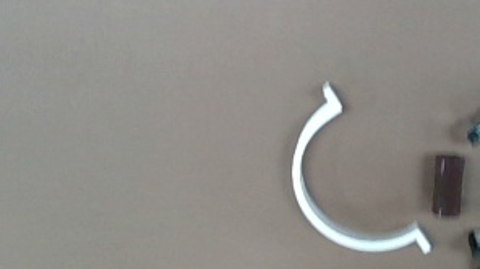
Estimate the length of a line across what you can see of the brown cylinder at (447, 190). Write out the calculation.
Actual size ≈ 6.3 cm
Endpoints: (446, 216), (450, 155)
Size in the image = √((450 − 446)² + (216 − 155)²) = 61 px
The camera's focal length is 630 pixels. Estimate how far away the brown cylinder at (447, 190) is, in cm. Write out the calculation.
Depth = focal length × actual size / size in the image = 630 × 6.3 / 61 = 65.1 cm
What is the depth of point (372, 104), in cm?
64.6
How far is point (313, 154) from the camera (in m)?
0.659
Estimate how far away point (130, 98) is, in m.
0.660
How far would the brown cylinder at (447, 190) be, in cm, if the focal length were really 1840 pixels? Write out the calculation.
Depth = focal length × actual size / size in the image = 1840 × 6.3 / 61 = 190.0 cm
